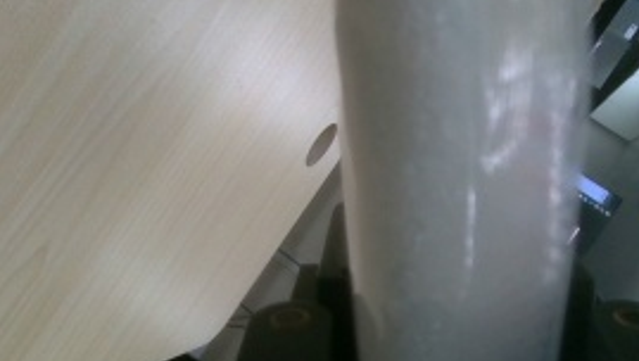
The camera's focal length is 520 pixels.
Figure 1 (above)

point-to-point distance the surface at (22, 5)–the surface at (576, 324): 0.192 meters.
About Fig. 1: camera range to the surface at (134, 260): 0.360 meters.
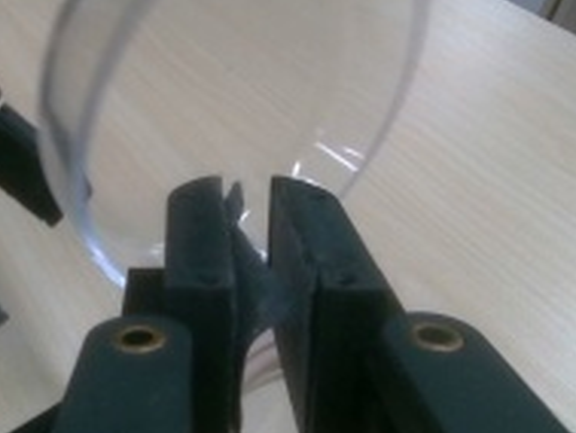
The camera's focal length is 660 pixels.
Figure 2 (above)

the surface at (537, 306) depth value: 0.317 meters.
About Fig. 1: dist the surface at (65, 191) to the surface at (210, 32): 0.105 meters.
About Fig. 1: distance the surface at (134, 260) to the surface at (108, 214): 0.068 meters.
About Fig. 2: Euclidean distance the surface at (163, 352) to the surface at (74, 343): 0.196 meters.
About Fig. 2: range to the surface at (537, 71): 0.508 meters.
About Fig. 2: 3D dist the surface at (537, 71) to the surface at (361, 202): 0.235 meters.
